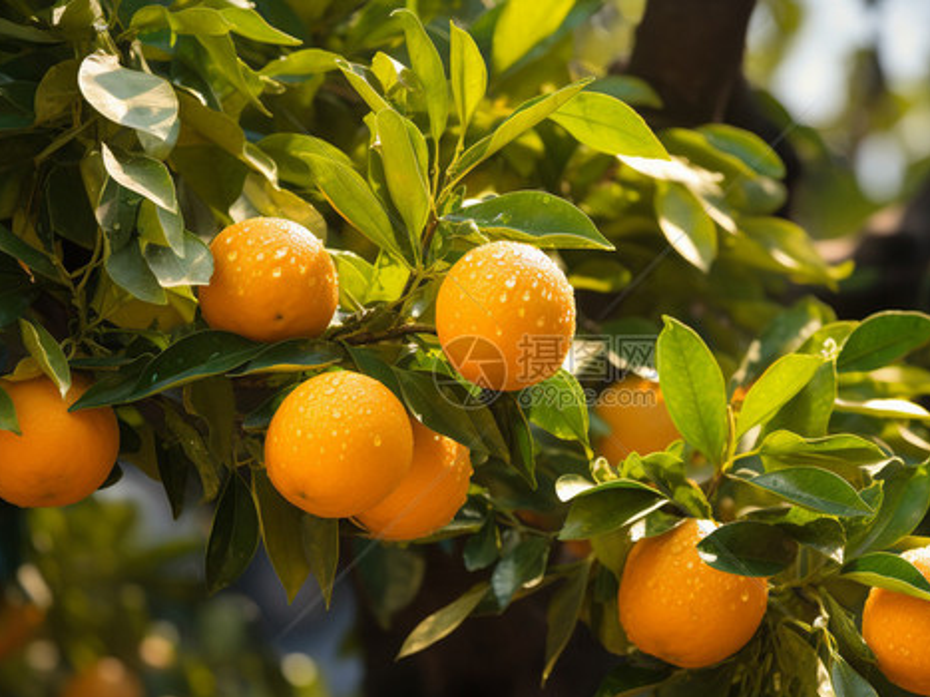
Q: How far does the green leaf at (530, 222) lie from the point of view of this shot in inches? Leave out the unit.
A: 34.2
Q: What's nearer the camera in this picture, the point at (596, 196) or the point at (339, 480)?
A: point at (339, 480)
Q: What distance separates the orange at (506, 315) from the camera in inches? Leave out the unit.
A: 32.0
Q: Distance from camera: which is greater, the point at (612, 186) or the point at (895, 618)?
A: point at (612, 186)
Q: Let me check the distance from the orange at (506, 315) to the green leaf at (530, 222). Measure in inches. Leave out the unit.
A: 3.0
